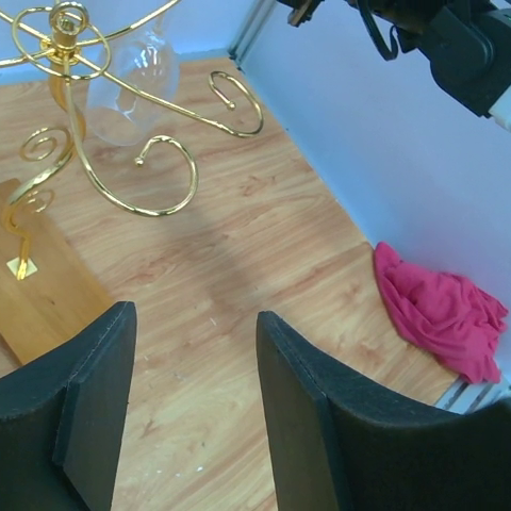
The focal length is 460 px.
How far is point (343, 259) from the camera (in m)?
0.748
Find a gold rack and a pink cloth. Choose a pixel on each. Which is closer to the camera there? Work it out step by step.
Gold rack: at (61, 55), depth: about 26.5 cm
Pink cloth: at (446, 316), depth: about 70.3 cm
Compare the depths: 26.5 < 70.3
Closer to the camera: gold rack
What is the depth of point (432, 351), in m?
0.708
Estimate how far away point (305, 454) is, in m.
0.082
